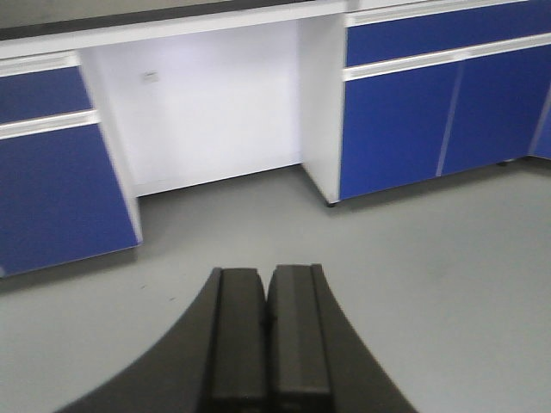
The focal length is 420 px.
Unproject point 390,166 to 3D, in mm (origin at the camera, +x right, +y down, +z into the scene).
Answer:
(408, -74, 1407)

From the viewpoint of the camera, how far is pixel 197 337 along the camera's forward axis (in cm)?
8.6

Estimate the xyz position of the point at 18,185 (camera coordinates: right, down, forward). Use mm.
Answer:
(-620, -9, 1067)

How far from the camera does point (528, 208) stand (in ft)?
4.687

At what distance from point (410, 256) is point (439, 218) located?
0.224m

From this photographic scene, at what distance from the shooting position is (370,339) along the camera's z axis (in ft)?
3.481

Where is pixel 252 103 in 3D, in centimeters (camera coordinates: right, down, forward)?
(-5.1, -30.4, 151.3)

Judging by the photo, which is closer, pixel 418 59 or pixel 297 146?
pixel 418 59

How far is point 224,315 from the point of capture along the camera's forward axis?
0.099m

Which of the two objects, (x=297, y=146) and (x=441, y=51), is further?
(x=297, y=146)

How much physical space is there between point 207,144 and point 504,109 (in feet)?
3.338

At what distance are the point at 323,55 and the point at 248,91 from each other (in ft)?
1.084

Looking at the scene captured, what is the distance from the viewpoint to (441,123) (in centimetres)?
137.1

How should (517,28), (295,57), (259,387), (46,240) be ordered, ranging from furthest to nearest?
(295,57)
(517,28)
(46,240)
(259,387)

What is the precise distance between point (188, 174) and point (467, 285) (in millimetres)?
997

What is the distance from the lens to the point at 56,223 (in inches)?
45.50

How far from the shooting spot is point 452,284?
118.4 centimetres

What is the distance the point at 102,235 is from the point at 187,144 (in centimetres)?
46.0

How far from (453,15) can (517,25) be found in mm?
242

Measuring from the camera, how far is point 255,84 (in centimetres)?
147.7

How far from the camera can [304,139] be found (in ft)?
5.256

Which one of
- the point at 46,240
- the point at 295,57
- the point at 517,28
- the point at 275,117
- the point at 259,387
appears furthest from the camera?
the point at 275,117

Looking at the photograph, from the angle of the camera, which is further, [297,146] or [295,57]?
[297,146]
